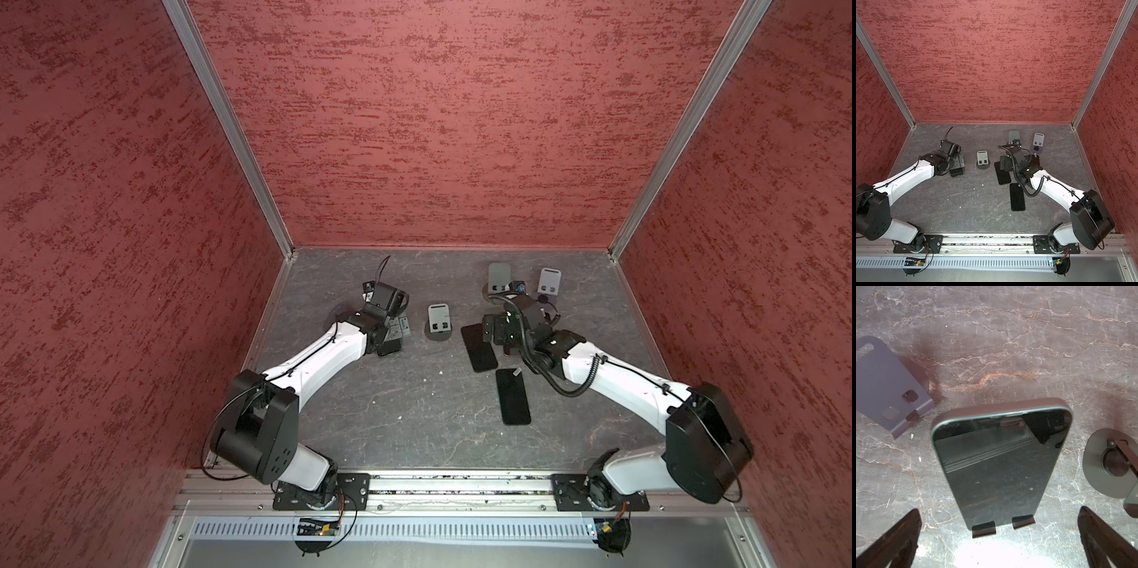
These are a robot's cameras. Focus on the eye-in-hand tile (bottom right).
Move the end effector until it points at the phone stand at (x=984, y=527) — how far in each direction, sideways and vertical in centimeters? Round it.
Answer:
left: 1 centimeter, then down: 8 centimeters
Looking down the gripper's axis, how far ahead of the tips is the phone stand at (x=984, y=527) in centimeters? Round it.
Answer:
4 centimeters
